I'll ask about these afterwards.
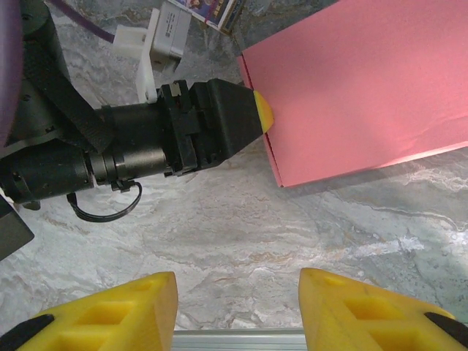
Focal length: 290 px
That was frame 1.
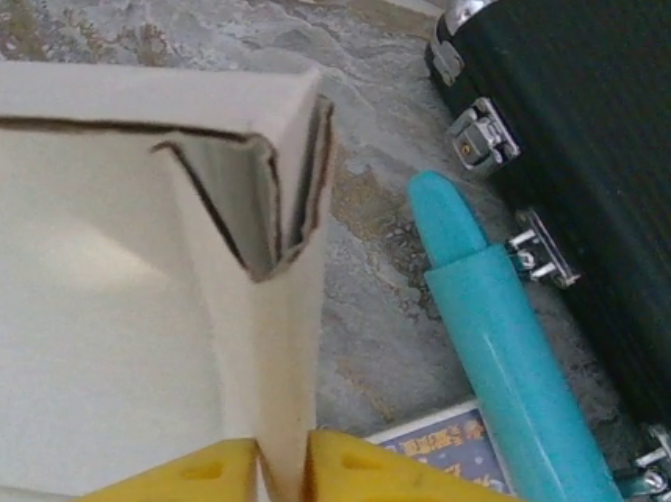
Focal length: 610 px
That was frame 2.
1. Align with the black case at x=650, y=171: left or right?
Right
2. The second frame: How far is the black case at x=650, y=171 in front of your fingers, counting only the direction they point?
5.1 in
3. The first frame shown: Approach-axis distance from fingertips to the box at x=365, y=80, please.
6.3 in
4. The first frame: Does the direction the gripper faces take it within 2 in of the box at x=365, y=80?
Nope
